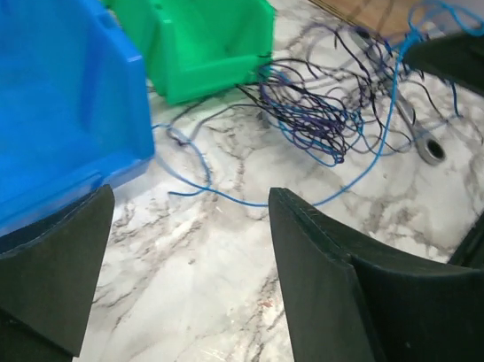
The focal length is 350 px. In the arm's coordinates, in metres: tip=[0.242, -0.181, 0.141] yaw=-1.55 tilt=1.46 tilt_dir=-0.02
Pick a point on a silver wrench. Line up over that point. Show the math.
Silver wrench: pixel (431, 151)
Going straight down, the gripper lands at: (137, 269)
Gap right in the image: about 0.352 m
Gap up in the image: about 0.173 m
Image right, in the arm's axes = (cos(yaw), sin(yaw)) = (cos(-1.55), sin(-1.55)) = (0.021, -1.000)
Image up, in the arm's axes = (-sin(yaw), cos(yaw)) = (1.000, 0.021)
Move = gap right * image right + gap up * image up = 0.352 * (0.021, -1.000) + 0.173 * (1.000, 0.021) = (0.180, -0.348) m
Goal = tip + move = (0.242, -0.181) + (0.180, -0.348) = (0.422, -0.529) m
Distance to move = sqrt(0.180^2 + (-0.348)^2) = 0.392 m
Already lined up (within 0.02 m)? 0.392 >= 0.02, so no
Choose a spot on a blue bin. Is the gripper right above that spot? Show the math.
Blue bin: pixel (37, 116)
Going straight down, the gripper lands at: (137, 269)
Gap right in the image: about -0.092 m
Gap up in the image: about 0.107 m
Image right, in the arm's axes = (cos(yaw), sin(yaw)) = (cos(-1.55), sin(-1.55)) = (0.021, -1.000)
Image up, in the arm's axes = (-sin(yaw), cos(yaw)) = (1.000, 0.021)
Move = gap right * image right + gap up * image up = -0.092 * (0.021, -1.000) + 0.107 * (1.000, 0.021) = (0.105, 0.094) m
Goal = tip + move = (0.242, -0.181) + (0.105, 0.094) = (0.347, -0.087) m
Distance to move = sqrt(0.105^2 + 0.094^2) = 0.141 m
Lined up (within 0.02 m)? 0.141 >= 0.02, so no
